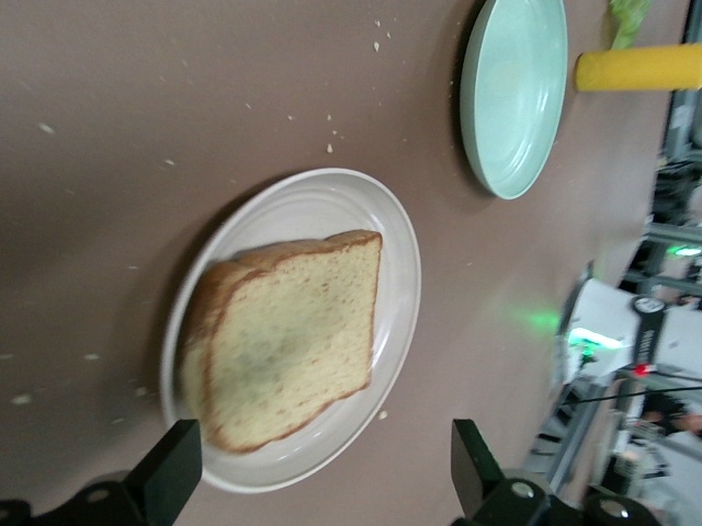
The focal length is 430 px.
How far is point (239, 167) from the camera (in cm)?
22.7
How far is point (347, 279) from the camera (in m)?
0.28
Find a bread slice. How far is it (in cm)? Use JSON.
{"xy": [279, 329], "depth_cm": 24.6}
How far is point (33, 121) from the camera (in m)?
0.16
